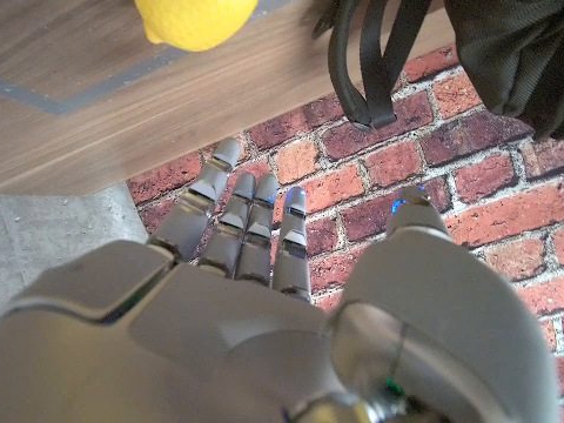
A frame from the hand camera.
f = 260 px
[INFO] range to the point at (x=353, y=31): 0.276 m
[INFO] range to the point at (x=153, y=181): 0.526 m
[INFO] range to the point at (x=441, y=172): 0.454 m
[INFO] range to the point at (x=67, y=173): 0.383 m
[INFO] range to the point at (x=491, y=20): 0.164 m
